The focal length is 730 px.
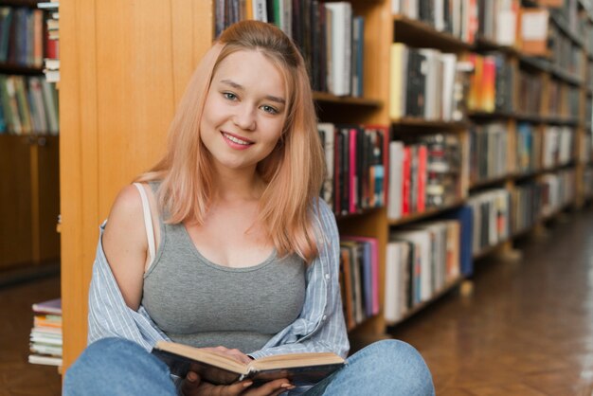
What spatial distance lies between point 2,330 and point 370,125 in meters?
1.72

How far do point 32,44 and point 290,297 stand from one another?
3121 mm

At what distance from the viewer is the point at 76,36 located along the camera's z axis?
187 cm

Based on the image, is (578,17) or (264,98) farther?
(578,17)

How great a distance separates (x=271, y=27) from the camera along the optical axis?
1.55m

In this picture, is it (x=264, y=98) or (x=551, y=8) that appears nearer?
(x=264, y=98)

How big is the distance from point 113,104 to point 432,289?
1.98 meters

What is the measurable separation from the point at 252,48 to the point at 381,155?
1.36 m

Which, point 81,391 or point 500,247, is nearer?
point 81,391

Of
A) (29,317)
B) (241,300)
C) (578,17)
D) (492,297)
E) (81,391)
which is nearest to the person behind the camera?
(81,391)

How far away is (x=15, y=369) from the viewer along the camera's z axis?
2.48 meters

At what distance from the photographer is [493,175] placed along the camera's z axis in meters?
4.72

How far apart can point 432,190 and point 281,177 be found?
72.7 inches

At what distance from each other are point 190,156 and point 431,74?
201 centimetres

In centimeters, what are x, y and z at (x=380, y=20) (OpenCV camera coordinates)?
(32, -69, 281)

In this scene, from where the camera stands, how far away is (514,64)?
16.6ft

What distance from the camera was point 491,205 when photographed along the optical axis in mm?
4492

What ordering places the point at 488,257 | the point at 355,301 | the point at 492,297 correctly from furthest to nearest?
the point at 488,257 → the point at 492,297 → the point at 355,301

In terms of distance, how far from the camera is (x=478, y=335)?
313 centimetres

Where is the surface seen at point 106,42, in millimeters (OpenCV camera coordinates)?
(-481, -394, 1838)

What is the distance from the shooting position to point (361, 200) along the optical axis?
265 centimetres

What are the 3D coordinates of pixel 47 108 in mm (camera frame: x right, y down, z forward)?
(-1419, -511, 4145)

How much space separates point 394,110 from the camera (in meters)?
2.88
